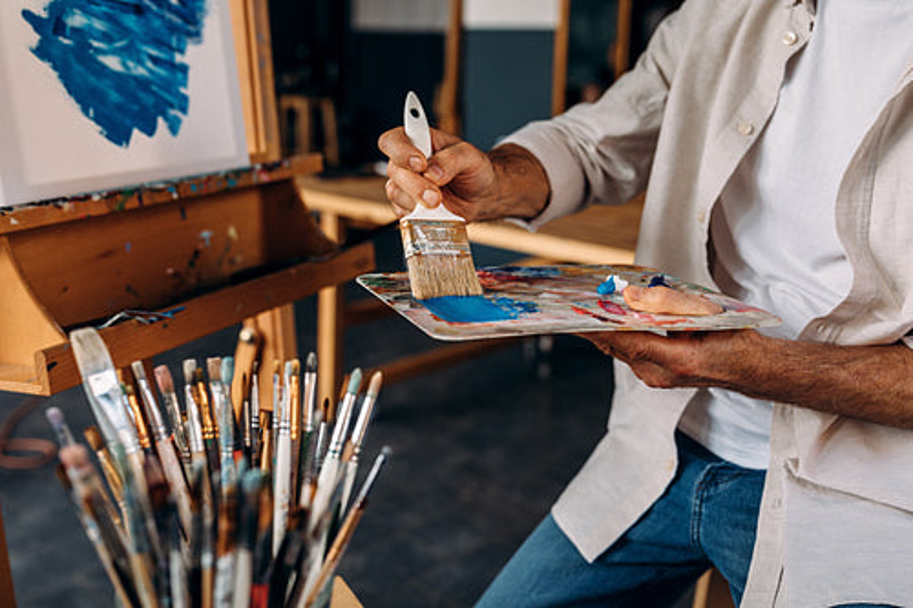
From the lens, the artist palette @ column 552, row 305 is about 1.06 m away.
From the viewpoint of this photo, the paintbrush @ column 114, row 426 is 0.82 m away.
In camera coordinates, point column 751, row 15 has a depth of 1.28 m.
The distance between the lens and point column 846, row 35 is 1.21 m.
Along the camera's viewing axis, point column 126, row 240 is 1.26 m out.
From the artist palette @ column 552, row 305 to the paintbrush @ column 114, row 426 it is 0.43 m.
